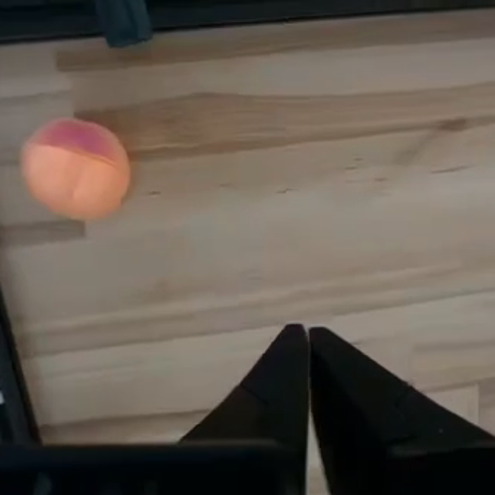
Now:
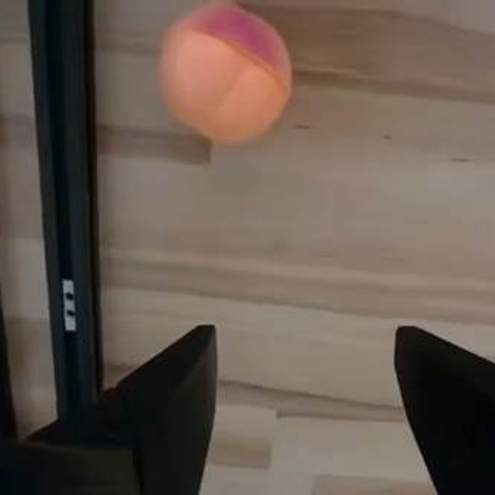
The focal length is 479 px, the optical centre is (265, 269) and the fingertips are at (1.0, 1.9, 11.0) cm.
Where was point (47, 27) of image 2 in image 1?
out of view
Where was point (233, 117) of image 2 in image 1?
[89, 200]
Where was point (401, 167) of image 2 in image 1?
[241, 206]
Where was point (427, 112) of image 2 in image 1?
[248, 161]
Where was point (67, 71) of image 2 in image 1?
out of view
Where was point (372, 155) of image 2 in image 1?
[217, 202]
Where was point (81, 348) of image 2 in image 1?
[12, 415]
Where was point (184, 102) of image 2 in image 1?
[47, 197]
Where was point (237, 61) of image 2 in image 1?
[78, 160]
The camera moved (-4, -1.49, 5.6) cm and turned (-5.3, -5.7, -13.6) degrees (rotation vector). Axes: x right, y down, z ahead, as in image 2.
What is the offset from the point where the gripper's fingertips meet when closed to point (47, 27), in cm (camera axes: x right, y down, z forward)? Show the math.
In image 1: out of view, so can't triangulate
Depth by eye ≈ 19.5 cm
Right of the camera ≈ -9.0 cm
Down from the camera ≈ -10.0 cm
From the fingertips = (right, down, depth) - fingertips = (-9.0, -10.0, 19.5) - (1.0, 1.9, 11.0) = (-10.0, -11.9, 8.5) cm
Is that point where the fingertips would close? no
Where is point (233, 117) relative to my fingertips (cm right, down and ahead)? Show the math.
In image 1: (89, 200)
Lens distortion: small
Corrected for the turn = (89, 200) rotated by (5.3, 5.7, 13.6) degrees = (164, 123)
Shift in x = 164 - 233 = -69 px
Pixels from centre = 164 - 265 = -101 px
Depth = (focal length * move right - pixels from centre * move ahead) / shift = (479 * (-4) - (-101) * 5.6) / (-69) = (-1916 - (-565.6)) / (-69) = -1350.4 / (-69) = 19.6 cm
Right of the camera = (x - centre x) * depth / focal length = (233 - 265) * 19.6 / 479 = -1.3 cm
Down from the camera = (y - centre y) * depth / focal length = (117 - 269) * 19.6 / 479 = -6.2 cm
From the fingertips = (right, down, depth) - fingertips = (-1.3, -6.2, 19.6) - (1.0, 1.9, 11.0) = (-2.3, -8.1, 8.6) cm
Is that point where the fingertips would close? no
